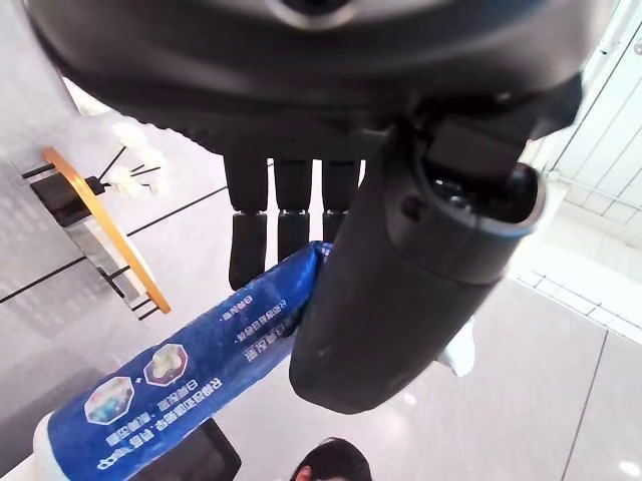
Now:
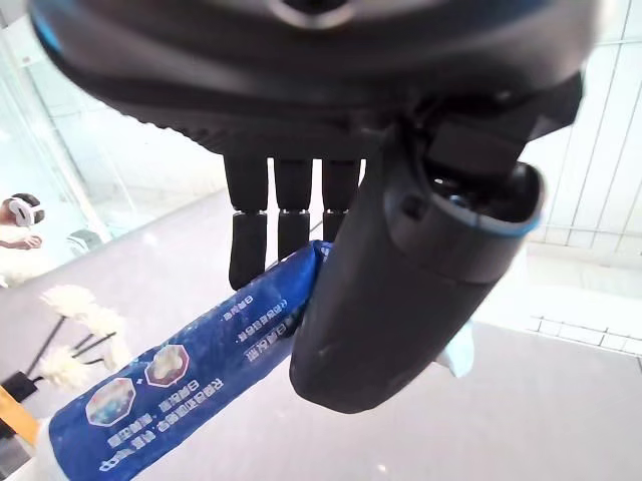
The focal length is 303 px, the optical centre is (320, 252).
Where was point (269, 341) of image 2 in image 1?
on the gripper
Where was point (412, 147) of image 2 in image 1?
on the gripper
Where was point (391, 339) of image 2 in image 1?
moved
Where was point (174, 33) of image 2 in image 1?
on the gripper
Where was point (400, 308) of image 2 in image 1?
on the gripper
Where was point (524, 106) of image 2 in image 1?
on the gripper
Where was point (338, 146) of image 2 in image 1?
on the gripper
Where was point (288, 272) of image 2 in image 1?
on the gripper
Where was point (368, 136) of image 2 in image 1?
on the gripper
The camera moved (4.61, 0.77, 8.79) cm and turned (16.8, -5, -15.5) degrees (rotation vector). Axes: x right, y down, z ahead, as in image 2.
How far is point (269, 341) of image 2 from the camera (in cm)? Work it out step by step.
Same point in image 1: it moves with the camera, so can't triangulate
Depth by eye ≈ 7.0 cm
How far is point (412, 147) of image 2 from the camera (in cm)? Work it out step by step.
Same point in image 1: it moves with the camera, so can't triangulate
Depth by eye ≈ 8.5 cm
